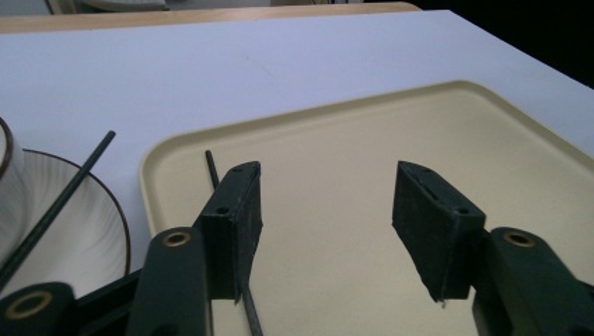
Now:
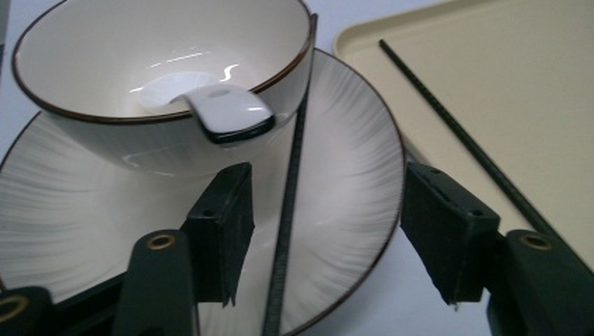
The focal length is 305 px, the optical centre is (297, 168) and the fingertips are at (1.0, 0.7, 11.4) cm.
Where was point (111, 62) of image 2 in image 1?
out of view
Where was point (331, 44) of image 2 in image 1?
[139, 160]
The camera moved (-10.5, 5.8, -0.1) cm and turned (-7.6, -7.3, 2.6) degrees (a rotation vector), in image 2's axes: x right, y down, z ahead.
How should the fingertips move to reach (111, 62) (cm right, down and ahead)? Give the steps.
Same point in image 1: out of view, so can't triangulate
Depth by eye ≈ 15.1 cm
Right of the camera = (x − centre x) × depth ÷ focal length = (111 − 297) × 15.1 ÷ 305 = -9.2 cm
Down from the camera = (y − centre y) × depth ÷ focal length = (62 − 168) × 15.1 ÷ 305 = -5.2 cm
From the fingertips = (right, down, depth) − fingertips = (-9.2, -5.2, 15.1) − (1.0, 0.7, 11.4) = (-10.2, -5.9, 3.7) cm
Between the fingers? no
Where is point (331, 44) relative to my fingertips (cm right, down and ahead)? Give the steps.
Same point in image 1: (139, 160)
Lens distortion: small
Without the rotation = (139, 160) rotated by (7.6, 7.3, -2.6) degrees = (183, 127)
Parallax in x = 183 − 331 = -148 px
Pixels from centre = 183 − 297 = -114 px
Depth = (focal length × move right − pixels from centre × move ahead) ÷ parallax = (305 × (-10.5) − (-114) × (-0.1)) ÷ (-148) = (-3202.5 − 11.4) ÷ (-148) = -3213.9 ÷ (-148) = 21.7 cm
Right of the camera = (x − centre x) × depth ÷ focal length = (331 − 297) × 21.7 ÷ 305 = 2.4 cm
Down from the camera = (y − centre y) × depth ÷ focal length = (44 − 168) × 21.7 ÷ 305 = -8.8 cm
From the fingertips = (right, down, depth) − fingertips = (2.4, -8.8, 21.7) − (1.0, 0.7, 11.4) = (1.4, -9.5, 10.3) cm
Between the fingers? no
